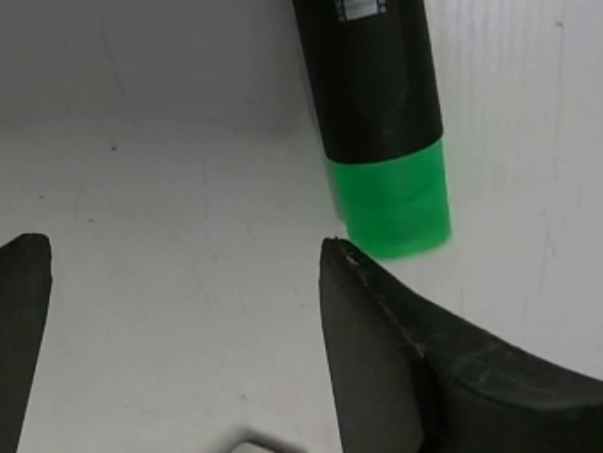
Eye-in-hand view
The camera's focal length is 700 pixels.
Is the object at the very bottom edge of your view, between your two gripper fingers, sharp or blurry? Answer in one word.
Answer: Blurry
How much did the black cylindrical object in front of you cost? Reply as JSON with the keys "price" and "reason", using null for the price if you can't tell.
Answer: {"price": null, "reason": "The photo can't show what the object cost."}
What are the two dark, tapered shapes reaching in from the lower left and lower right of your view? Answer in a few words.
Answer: Your gripper's fingers
would the green cap near x=393, y=204 be more than 4 cm across
Answer: no
Please report the distance between the lens and the green cap near x=393, y=204. Roughly is fine.
Answer: 17 cm
